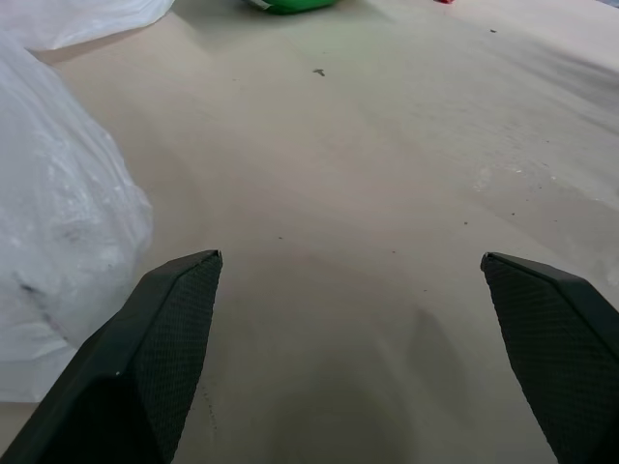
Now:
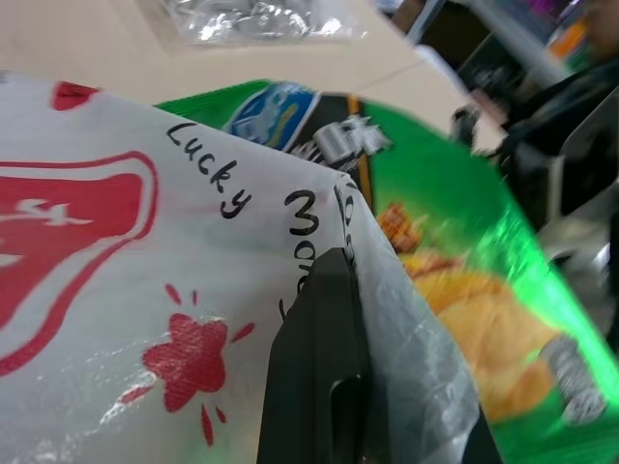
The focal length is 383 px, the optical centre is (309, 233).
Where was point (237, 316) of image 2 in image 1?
out of view
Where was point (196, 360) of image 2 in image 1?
out of view
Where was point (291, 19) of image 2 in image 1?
out of view
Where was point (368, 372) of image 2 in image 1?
on the gripper
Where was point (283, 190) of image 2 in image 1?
out of view
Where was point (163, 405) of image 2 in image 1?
out of view
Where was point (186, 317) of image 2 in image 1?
out of view
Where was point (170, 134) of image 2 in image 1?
out of view
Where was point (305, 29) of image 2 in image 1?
out of view
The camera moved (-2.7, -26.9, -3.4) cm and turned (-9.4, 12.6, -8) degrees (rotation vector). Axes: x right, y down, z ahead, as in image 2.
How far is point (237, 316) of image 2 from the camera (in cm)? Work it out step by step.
Same point in image 1: out of view, so can't triangulate
Estimated depth ~ 10.1 cm
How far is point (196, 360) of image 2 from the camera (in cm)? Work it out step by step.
Same point in image 1: out of view, so can't triangulate
Estimated depth ~ 9.6 cm
